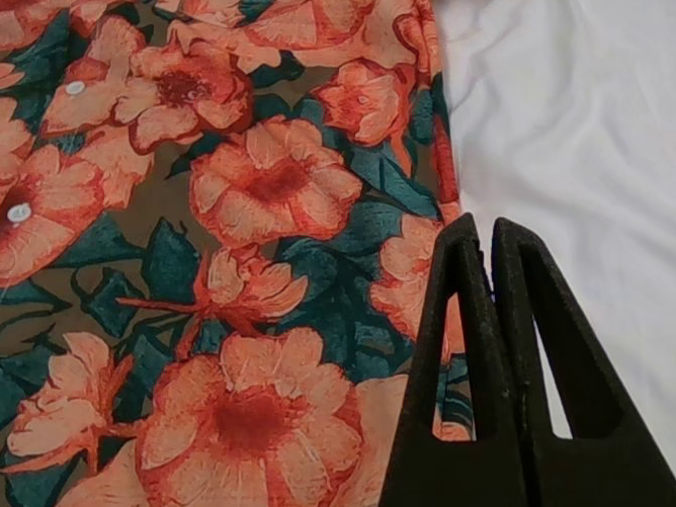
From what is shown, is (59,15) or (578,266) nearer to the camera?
(578,266)

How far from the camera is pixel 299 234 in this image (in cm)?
36.0

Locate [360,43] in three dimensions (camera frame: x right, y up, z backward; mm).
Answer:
(17, 140, -438)

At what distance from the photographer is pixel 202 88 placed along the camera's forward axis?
43.4 cm

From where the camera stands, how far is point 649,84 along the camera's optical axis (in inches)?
14.76

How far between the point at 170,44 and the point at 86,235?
0.491 feet

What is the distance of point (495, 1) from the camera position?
0.435m

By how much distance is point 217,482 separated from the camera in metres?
0.298

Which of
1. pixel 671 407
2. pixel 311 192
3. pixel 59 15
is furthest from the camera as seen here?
pixel 59 15

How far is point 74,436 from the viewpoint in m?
0.321

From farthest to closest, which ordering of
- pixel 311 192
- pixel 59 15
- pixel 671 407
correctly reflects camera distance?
pixel 59 15 > pixel 311 192 > pixel 671 407

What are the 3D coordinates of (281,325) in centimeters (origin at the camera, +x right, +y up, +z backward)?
(-2.6, -3.6, -33.2)

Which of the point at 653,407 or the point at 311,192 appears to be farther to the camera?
the point at 311,192

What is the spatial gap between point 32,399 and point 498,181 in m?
0.258

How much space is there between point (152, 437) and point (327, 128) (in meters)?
0.197

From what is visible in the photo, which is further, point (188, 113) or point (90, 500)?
point (188, 113)

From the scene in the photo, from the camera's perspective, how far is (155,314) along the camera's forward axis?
35.2 centimetres

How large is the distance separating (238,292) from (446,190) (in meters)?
0.126

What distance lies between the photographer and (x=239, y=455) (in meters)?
0.302

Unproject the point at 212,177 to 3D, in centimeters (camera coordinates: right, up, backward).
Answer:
(-7.0, 4.4, -39.3)

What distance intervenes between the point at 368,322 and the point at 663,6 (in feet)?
0.974

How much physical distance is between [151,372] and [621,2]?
0.370 meters

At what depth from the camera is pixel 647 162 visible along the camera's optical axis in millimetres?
344
